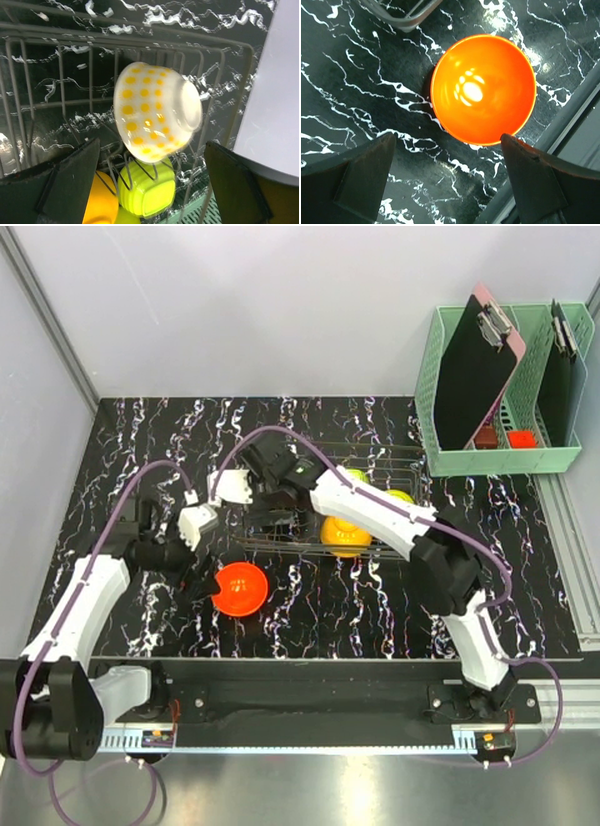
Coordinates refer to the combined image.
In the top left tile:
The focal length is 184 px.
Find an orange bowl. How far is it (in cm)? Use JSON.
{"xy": [100, 200], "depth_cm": 22.5}
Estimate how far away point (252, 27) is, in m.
0.368
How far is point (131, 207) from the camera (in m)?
0.281
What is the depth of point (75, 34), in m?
0.200
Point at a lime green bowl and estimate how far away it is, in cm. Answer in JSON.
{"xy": [147, 186], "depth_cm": 26.5}
